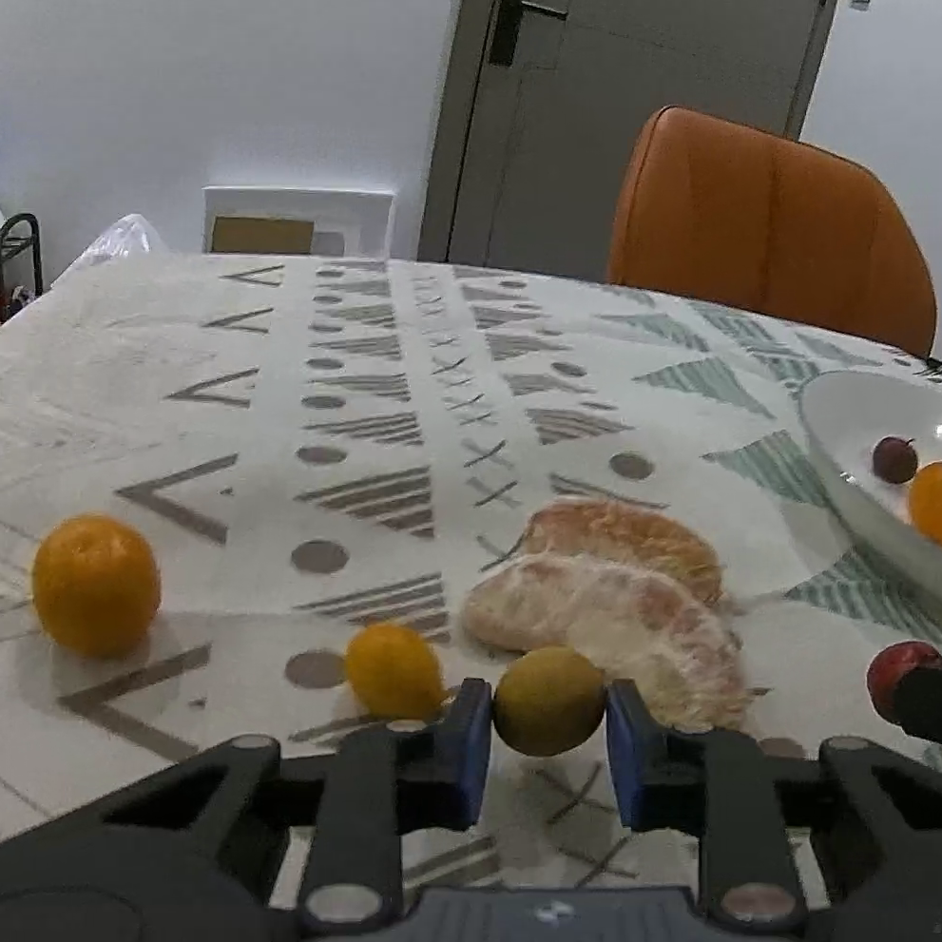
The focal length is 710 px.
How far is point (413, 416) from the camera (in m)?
0.29
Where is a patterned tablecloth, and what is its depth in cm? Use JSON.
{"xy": [85, 389], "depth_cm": 27.1}
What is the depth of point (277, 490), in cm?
23.6
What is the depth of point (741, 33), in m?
1.39
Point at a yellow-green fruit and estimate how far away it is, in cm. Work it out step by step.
Position in the image: (547, 700)
Edge pixels: (549, 646), (549, 757)
Size in the image = 757 − 646 = 111 px
Real size ≈ 2.3 cm
Distance from the camera = focal length × real size ÷ size in the image = 710 × 2.3 ÷ 111 = 14.7 cm
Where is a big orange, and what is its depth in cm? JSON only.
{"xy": [96, 586], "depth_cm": 15.6}
